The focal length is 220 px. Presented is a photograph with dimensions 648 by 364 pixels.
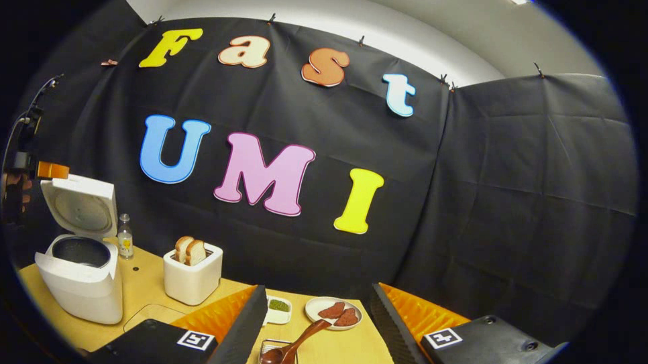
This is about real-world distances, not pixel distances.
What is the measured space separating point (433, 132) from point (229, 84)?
1.043 metres

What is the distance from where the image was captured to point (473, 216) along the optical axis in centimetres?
75.2

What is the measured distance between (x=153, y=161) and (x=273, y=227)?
1.987ft

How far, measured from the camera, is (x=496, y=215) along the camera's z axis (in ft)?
2.149

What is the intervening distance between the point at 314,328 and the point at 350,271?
1.945 feet

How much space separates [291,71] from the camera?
843 mm

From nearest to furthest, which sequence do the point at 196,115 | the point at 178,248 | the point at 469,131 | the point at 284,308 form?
the point at 178,248
the point at 284,308
the point at 196,115
the point at 469,131

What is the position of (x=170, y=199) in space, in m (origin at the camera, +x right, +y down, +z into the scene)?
(-0.631, 0.074, 0.723)

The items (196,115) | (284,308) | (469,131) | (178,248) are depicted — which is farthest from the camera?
(469,131)

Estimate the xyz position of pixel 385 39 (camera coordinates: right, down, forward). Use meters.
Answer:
(0.395, -1.033, 1.046)

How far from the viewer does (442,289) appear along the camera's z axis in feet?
2.328

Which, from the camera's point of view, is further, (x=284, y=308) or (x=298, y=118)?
(x=298, y=118)

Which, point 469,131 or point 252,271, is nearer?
point 252,271

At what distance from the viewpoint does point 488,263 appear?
59.5 cm

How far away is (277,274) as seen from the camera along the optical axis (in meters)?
0.809

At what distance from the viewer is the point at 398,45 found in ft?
3.505

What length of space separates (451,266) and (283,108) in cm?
103.8

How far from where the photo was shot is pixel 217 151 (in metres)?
0.777

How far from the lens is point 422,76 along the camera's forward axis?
105.1 cm

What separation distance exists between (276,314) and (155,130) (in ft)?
2.980

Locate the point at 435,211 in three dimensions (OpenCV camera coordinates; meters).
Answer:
(0.547, 0.158, 0.945)

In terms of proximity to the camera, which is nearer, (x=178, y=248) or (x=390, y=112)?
(x=178, y=248)

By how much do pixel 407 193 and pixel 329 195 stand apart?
1.270 ft
